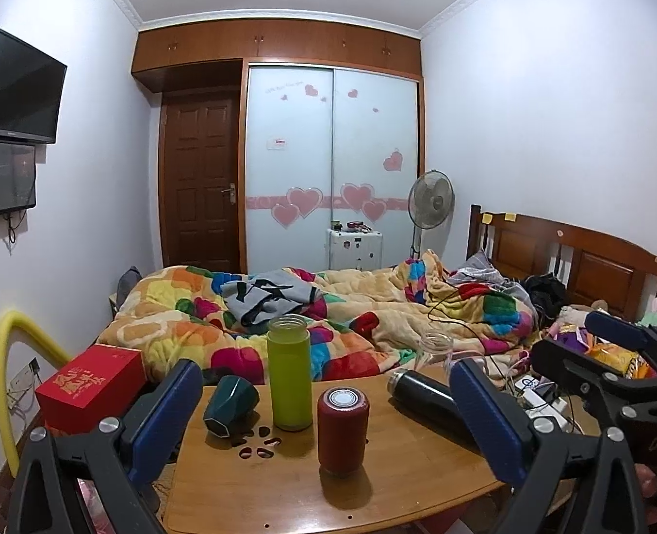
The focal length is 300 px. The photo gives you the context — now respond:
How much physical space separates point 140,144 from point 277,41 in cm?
156.1

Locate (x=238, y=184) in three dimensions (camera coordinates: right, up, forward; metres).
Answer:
(-0.707, 0.656, 2.223)

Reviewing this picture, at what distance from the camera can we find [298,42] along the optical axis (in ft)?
6.586

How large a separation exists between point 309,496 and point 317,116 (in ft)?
8.141

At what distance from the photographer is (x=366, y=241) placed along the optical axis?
2087 millimetres

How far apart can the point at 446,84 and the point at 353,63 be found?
31.91 inches

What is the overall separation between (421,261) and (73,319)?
75.44 inches

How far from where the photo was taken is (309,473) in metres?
0.335

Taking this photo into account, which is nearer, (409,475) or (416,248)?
(409,475)

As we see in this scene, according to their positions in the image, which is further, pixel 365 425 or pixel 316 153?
pixel 316 153

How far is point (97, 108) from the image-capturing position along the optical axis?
1371mm

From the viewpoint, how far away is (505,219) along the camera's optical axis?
1521 millimetres

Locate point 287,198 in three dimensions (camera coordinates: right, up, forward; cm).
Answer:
(-32.7, 55.4, 237.0)

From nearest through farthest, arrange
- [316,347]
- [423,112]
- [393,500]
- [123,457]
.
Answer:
[123,457] < [393,500] < [316,347] < [423,112]

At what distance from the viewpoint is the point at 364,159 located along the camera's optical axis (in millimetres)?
2400

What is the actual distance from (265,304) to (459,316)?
27.17 inches

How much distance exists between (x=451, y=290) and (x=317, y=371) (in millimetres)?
607

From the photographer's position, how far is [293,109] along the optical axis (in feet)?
7.217

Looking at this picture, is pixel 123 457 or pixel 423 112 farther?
pixel 423 112

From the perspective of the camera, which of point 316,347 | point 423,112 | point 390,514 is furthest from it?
point 423,112

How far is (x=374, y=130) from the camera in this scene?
235.4 centimetres

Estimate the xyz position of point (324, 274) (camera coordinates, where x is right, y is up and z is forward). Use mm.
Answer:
(-19, -36, 1532)

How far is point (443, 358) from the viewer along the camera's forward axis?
1.617ft
